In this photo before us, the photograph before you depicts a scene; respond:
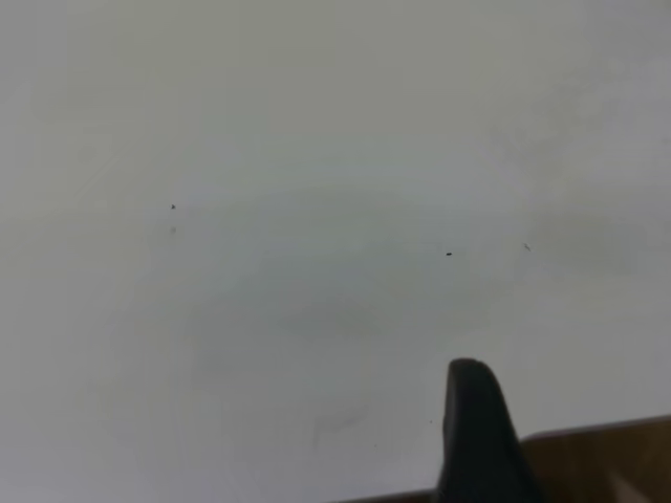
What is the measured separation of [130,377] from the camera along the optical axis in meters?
0.43

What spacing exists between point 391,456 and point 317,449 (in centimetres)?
4.8

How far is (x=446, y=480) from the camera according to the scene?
3.37 inches

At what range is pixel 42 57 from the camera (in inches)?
22.03

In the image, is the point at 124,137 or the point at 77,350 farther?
the point at 124,137

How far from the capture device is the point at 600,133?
1.686 ft

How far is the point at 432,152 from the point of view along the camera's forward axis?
51.0cm

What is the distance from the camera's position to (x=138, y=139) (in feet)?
1.71

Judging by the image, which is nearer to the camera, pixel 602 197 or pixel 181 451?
pixel 181 451

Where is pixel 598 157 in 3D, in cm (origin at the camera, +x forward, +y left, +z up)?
(50.4, -19.9, 7.9)

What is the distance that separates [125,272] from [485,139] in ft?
0.97

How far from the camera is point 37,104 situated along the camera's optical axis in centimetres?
53.8

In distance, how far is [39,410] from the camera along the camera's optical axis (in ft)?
1.40

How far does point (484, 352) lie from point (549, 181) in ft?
0.49

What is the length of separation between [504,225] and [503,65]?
6.14 inches

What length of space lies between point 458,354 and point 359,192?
5.77 inches

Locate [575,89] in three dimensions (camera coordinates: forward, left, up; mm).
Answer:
(534, -191, 140)

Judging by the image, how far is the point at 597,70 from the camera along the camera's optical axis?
1.779 feet

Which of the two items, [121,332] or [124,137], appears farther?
[124,137]

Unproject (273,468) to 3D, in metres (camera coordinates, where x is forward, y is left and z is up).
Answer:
(0.407, 0.044, -0.133)

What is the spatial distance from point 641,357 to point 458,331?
12.1 centimetres
